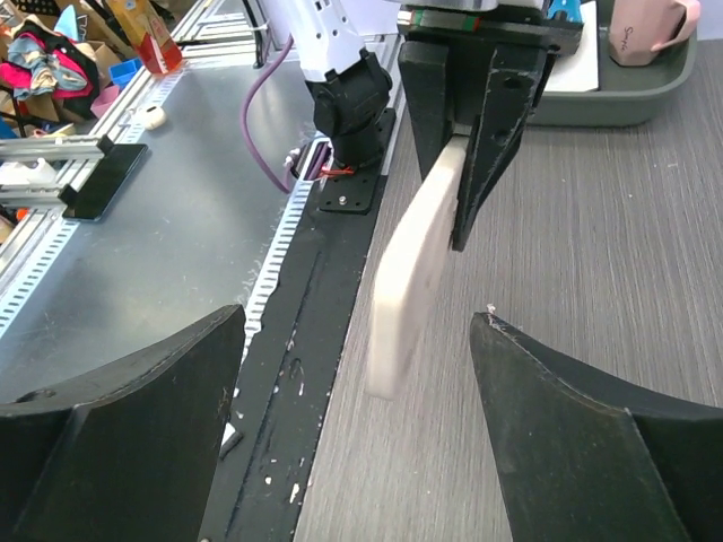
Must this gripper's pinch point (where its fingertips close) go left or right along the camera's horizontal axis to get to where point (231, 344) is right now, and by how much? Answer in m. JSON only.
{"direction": "left", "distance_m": 0.038}

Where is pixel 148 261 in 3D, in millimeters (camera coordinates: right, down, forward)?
(-288, -12, 591)

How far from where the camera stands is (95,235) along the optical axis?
2.116ft

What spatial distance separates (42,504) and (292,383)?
40.1 centimetres

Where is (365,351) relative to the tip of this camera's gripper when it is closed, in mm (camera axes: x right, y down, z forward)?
(5, 66, 306)

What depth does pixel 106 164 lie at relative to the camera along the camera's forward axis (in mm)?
725

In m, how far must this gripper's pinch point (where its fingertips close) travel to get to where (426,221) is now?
0.050

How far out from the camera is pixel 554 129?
571 millimetres

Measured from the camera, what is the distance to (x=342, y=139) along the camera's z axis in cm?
55.2

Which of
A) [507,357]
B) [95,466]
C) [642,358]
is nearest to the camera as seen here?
[95,466]

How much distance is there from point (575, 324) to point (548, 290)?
0.143 feet

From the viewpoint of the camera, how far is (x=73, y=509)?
0.067 meters

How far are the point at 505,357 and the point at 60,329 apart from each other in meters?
0.613

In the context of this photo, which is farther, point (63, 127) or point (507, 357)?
point (63, 127)

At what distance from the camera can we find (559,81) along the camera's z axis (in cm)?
56.2

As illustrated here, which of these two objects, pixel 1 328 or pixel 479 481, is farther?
pixel 1 328

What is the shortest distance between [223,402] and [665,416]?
110 mm

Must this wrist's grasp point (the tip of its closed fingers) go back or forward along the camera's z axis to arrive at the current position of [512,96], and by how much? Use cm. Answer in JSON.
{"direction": "forward", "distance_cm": 4.6}

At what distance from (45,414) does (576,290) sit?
462 millimetres

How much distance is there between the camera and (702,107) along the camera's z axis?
0.540 meters

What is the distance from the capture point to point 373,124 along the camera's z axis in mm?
554

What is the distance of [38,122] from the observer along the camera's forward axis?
243.4cm

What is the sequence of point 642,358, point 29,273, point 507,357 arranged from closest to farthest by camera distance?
point 507,357, point 642,358, point 29,273

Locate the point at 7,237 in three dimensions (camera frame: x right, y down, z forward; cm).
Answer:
(-57.4, -5.3, 70.5)

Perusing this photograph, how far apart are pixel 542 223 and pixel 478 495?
0.965 feet

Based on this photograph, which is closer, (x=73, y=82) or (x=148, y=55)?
(x=148, y=55)

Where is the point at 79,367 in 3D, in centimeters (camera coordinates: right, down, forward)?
(-33.5, 11.5, 51.7)
